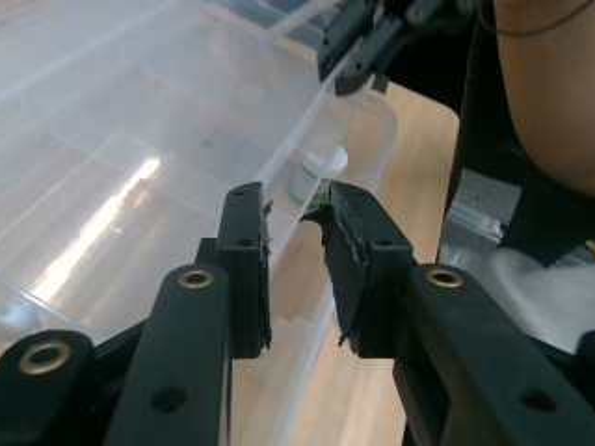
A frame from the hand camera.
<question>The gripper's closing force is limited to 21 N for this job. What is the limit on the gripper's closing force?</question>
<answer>The closing force is limited to 21 N.</answer>
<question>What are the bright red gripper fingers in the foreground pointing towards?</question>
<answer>The gripper fingers are black, not red.</answer>
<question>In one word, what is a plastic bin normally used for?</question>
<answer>Storage</answer>
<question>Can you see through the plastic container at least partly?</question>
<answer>Yes, it's see-through.</answer>
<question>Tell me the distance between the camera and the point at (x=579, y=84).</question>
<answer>0.306 meters</answer>
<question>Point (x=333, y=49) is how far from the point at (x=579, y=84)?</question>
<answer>0.217 meters</answer>
